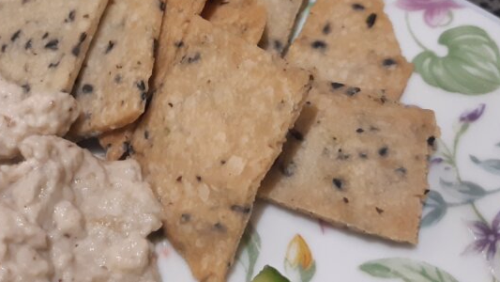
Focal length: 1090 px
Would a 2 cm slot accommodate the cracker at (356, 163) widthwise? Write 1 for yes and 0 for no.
0
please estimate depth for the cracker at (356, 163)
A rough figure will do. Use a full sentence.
The cracker at (356, 163) appears at a camera distance of 29 cm.
